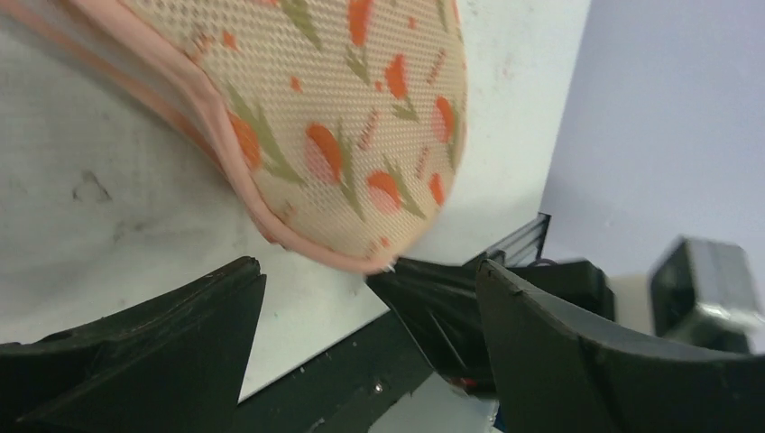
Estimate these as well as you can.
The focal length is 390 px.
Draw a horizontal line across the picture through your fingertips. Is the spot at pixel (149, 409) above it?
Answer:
no
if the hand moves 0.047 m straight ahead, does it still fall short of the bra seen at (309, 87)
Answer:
yes
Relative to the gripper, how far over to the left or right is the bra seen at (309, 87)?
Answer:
left by 24 mm
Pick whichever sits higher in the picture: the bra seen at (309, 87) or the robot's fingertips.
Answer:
the bra seen at (309, 87)
